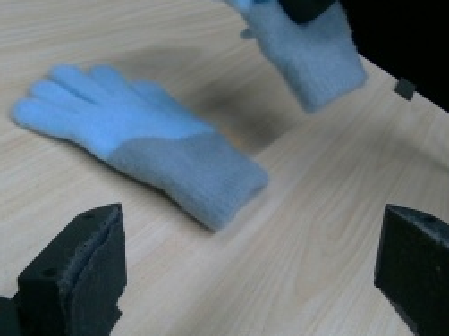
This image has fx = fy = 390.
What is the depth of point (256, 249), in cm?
19.6
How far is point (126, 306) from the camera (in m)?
0.153
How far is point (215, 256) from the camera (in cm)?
18.4
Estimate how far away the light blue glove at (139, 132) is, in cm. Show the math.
Physical span ≈ 13.0 cm
Endpoints: (44, 81), (253, 194)
Apparent span = √((253 - 44)² + (194 - 81)²) = 238 px
Depth = focal length × physical span / apparent span = 390 × 13.0 / 238 = 21.3 cm
